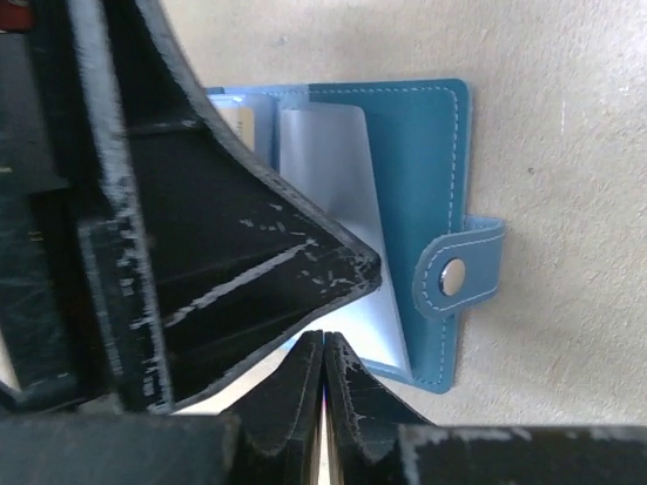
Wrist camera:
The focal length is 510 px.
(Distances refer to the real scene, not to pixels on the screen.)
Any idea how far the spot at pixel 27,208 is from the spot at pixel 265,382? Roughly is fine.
5 cm
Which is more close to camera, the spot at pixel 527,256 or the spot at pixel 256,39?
Should be the spot at pixel 527,256.
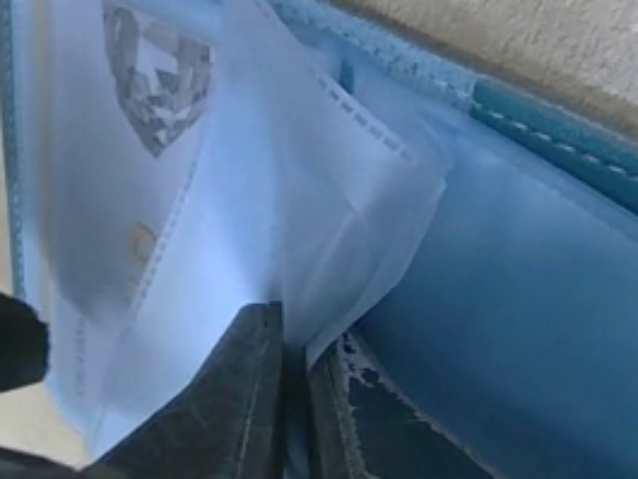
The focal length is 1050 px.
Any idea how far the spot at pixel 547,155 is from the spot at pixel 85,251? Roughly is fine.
10 cm
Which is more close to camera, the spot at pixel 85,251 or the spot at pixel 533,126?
Should be the spot at pixel 533,126.
